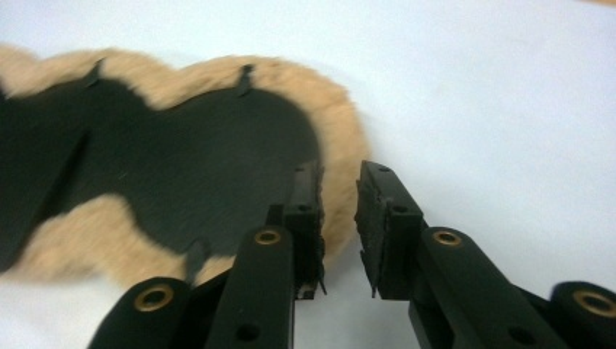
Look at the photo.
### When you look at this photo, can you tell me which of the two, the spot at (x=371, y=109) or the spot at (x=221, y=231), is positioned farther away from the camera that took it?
The spot at (x=371, y=109)

